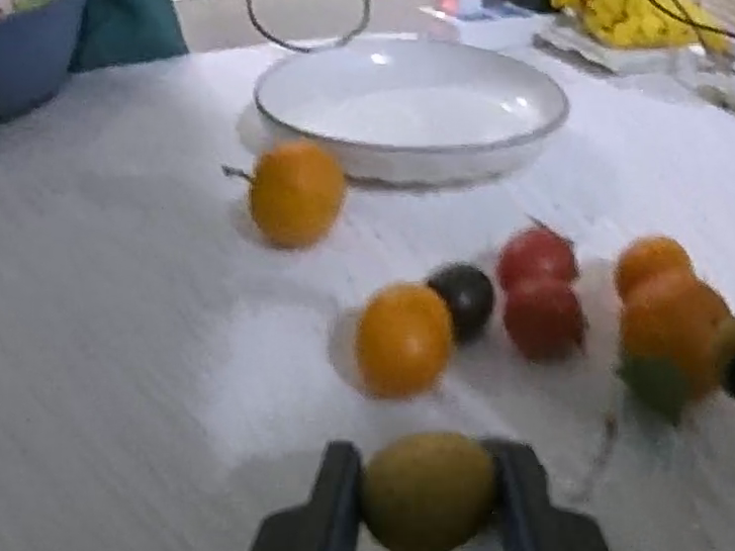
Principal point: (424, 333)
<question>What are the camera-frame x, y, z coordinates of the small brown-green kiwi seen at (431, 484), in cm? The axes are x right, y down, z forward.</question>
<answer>[0.1, 3.2, 10.7]</answer>
